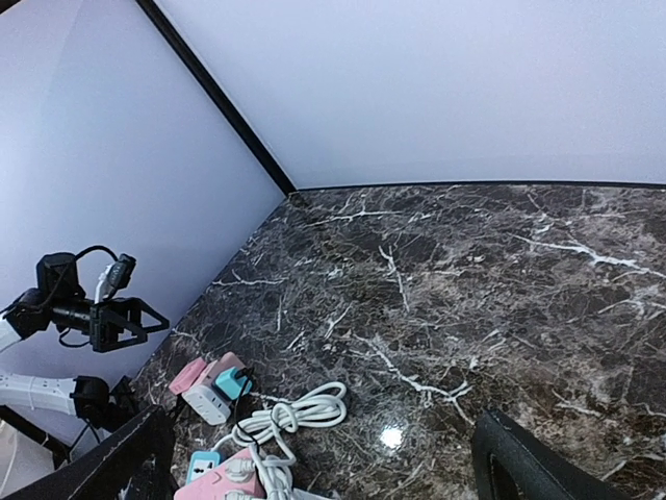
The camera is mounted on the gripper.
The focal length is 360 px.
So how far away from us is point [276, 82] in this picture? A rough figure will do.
Approximately 30 inches.
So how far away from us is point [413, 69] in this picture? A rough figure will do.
Approximately 21 inches.
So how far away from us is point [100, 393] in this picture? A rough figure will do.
Approximately 22 inches.
